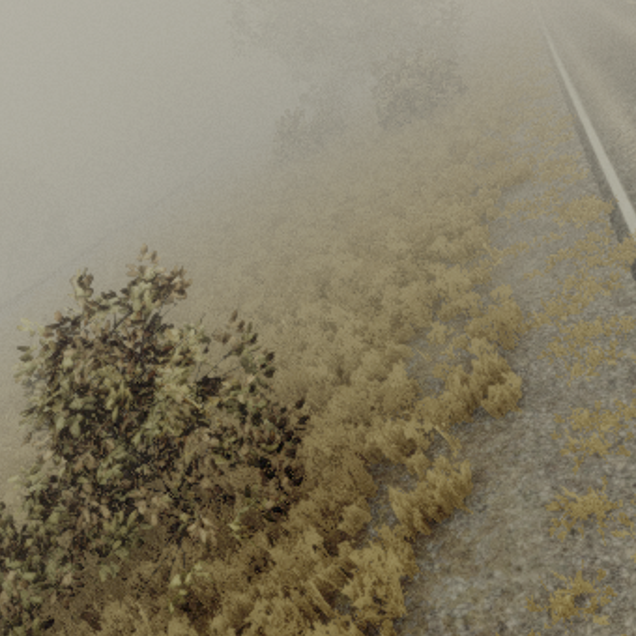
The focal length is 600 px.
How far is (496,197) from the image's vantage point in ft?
46.3

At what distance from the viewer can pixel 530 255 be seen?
10.8 metres

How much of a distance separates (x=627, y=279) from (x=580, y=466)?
3.58 meters

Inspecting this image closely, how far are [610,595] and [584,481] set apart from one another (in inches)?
48.6

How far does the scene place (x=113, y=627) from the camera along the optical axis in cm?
738

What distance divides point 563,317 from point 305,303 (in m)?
6.10

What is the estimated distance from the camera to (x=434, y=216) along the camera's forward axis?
45.7 ft

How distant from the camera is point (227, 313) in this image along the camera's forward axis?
52.0ft

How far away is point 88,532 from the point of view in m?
7.61

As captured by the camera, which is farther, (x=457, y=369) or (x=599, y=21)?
(x=599, y=21)

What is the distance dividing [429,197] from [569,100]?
652 centimetres

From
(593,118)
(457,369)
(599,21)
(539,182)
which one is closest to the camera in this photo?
(457,369)

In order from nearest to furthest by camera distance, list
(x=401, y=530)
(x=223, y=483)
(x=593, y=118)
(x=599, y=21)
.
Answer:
(x=401, y=530) → (x=223, y=483) → (x=593, y=118) → (x=599, y=21)

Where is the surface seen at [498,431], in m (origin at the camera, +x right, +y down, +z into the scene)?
(2.07, 1.27, 7.32)

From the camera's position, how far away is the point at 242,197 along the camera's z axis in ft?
107

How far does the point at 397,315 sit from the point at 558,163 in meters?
6.16

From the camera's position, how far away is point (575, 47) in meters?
24.9

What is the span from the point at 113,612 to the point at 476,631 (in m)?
4.28

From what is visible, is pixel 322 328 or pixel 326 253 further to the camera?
pixel 326 253

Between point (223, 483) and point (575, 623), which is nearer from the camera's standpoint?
point (575, 623)

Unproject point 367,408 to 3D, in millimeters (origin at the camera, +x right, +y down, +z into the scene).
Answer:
(684, 1268, 8932)

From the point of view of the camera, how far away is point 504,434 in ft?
23.7

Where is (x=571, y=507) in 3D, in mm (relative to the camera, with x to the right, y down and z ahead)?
(2276, 1687, 5838)
